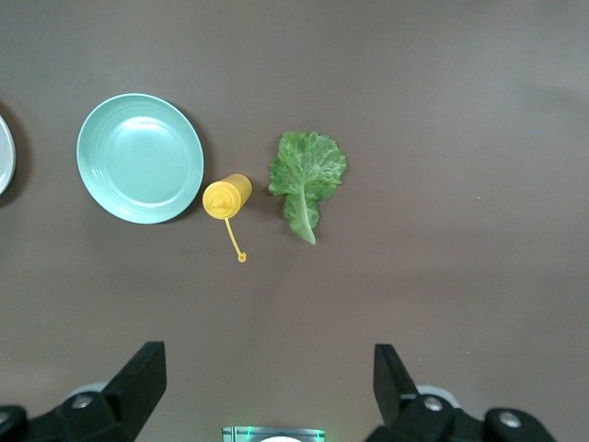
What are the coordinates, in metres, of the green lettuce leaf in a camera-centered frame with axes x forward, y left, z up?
0.552, -0.017, 0.084
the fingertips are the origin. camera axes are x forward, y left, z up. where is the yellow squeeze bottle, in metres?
0.264, 0.074, 0.092
